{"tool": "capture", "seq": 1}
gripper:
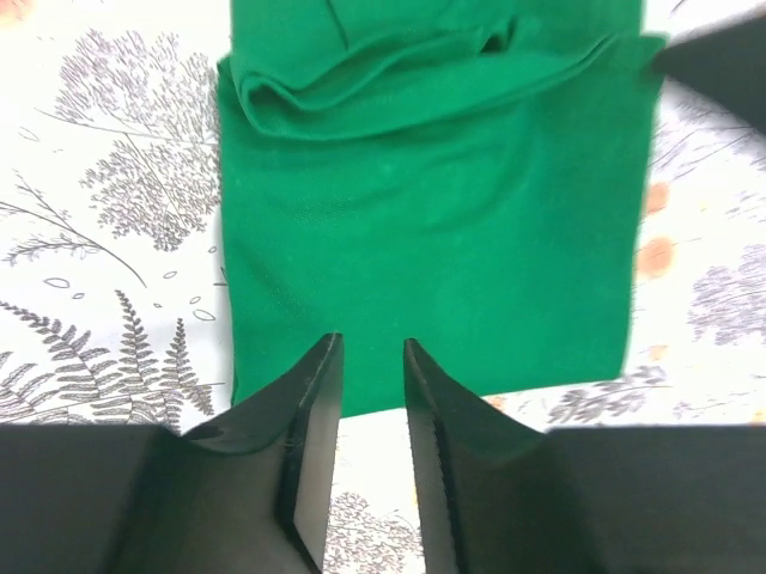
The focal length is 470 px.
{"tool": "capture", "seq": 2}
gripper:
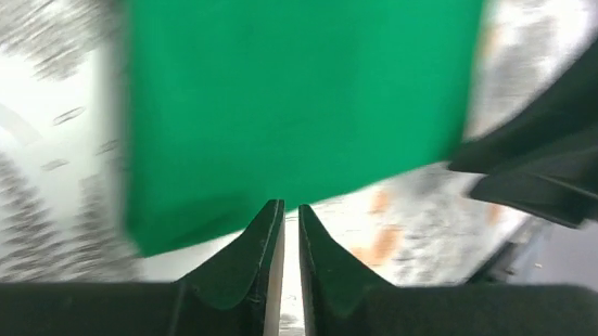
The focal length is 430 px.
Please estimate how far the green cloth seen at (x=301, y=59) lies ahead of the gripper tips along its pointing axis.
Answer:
6.8 cm
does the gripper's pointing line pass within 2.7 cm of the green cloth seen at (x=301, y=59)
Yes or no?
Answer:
yes
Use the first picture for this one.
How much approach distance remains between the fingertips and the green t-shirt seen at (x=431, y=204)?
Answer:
10.0 cm
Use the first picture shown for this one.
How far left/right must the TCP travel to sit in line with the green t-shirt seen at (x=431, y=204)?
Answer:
right: 2.9 cm
